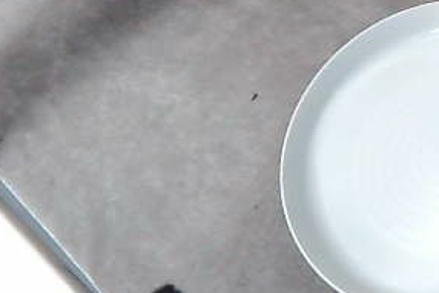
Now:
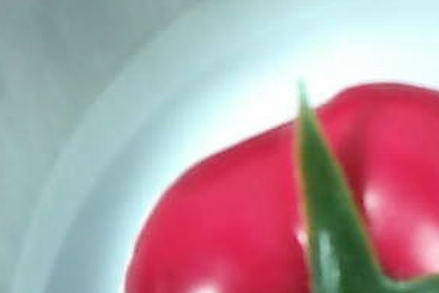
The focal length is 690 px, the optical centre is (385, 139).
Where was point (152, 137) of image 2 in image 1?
[328, 94]
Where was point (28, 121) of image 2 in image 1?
[274, 110]
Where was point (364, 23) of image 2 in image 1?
[406, 35]
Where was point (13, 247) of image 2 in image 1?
[272, 160]
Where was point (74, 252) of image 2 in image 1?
[301, 142]
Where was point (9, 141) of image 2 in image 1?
[267, 120]
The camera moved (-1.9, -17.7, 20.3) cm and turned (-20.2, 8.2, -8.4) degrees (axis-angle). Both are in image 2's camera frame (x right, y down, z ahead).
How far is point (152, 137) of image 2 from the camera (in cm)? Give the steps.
Same point in image 1: (328, 94)
Lens distortion: small
With the camera's turn undone = (328, 94) rotated by (20.2, -8.2, 8.4) degrees = (243, -188)
Shift in y = -188 - 137 = -325 px
Pixels from centre = -188 - 139 = -327 px
Depth = (focal length · move down - pixels from centre · move ahead) / shift = (690 · (-17.7) - (-327) · 20.3) / (-325) = (-12213 - (-6638.1)) / (-325) = -5574.9 / (-325) = 17.2 cm
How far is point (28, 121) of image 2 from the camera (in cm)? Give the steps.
Same point in image 1: (274, 110)
Lens distortion: small
With the camera's turn undone = (274, 110) rotated by (20.2, -8.2, 8.4) degrees = (180, -180)
Shift in y = -180 - 121 = -301 px
Pixels from centre = -180 - 139 = -319 px
Depth = (focal length · move down - pixels from centre · move ahead) / shift = (690 · (-17.7) - (-319) · 20.3) / (-301) = (-12213 - (-6475.7)) / (-301) = -5737.3 / (-301) = 19.1 cm
